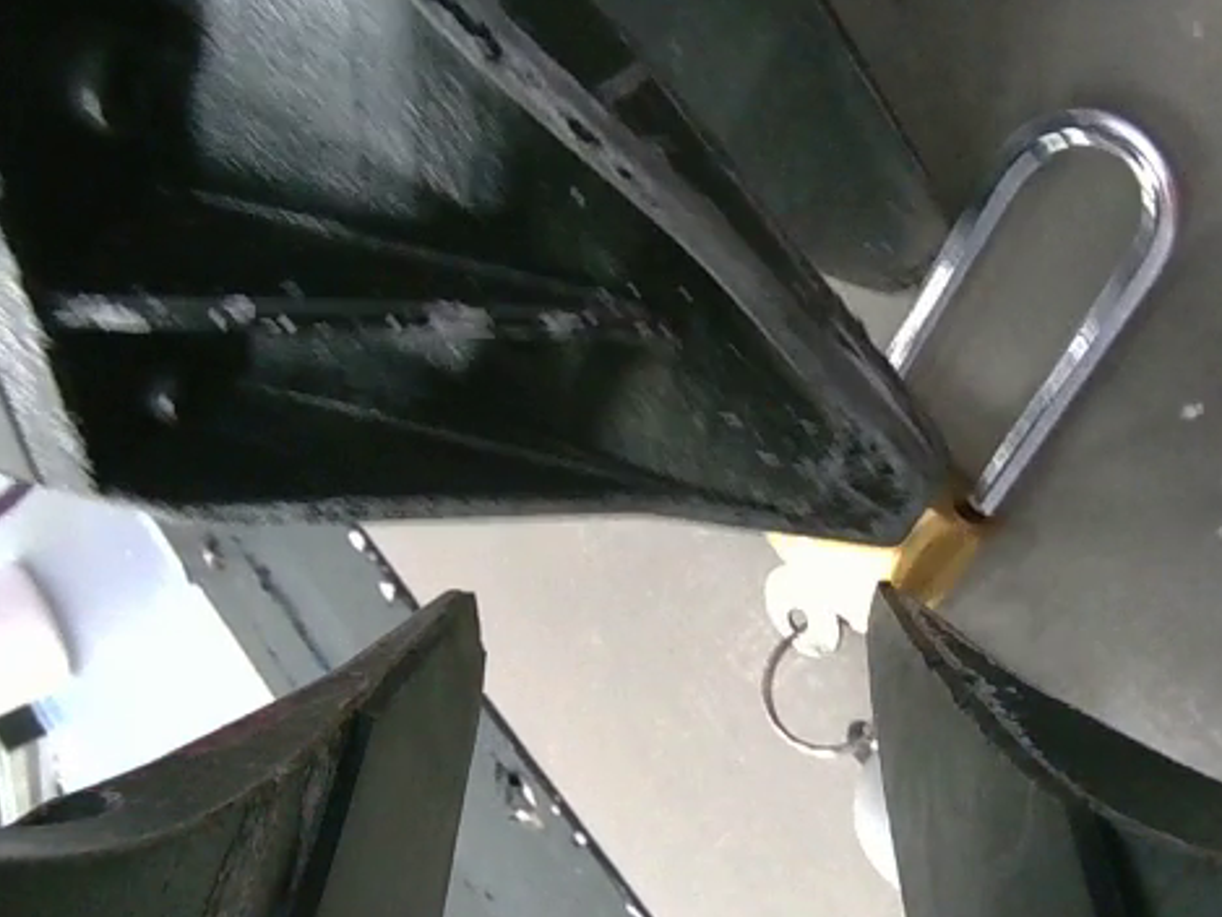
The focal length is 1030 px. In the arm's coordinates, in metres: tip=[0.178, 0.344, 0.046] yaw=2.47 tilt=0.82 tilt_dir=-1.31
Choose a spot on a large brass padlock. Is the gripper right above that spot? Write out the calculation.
Large brass padlock: at (822, 587)
Where the gripper would land: (815, 527)
Error right in the picture ~ 0.007 m
Error up in the picture ~ -0.006 m
Picture right, in the arm's axes = (cos(yaw), sin(yaw)) = (cos(2.47), sin(2.47)) = (-0.783, 0.622)
Picture up, in the arm's axes = (-sin(yaw), cos(yaw)) = (-0.622, -0.783)
Move = error right * picture right + error up * picture up = 0.007 * (-0.783, 0.622) + (-0.006) * (-0.622, -0.783) = (-0.002, 0.009) m
Target = tip + move = (0.178, 0.344) + (-0.002, 0.009) = (0.176, 0.353) m
Length of the move = sqrt((-0.002)**2 + 0.009**2) = 0.009 m
Lined up (within 0.02 m)? 0.009 < 0.02, so yes
